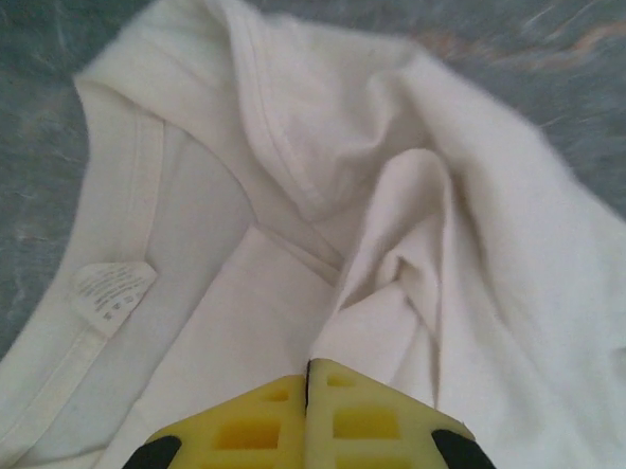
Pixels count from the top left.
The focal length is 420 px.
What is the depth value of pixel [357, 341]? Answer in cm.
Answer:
16.0 cm
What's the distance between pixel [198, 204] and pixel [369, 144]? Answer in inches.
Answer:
2.8 in
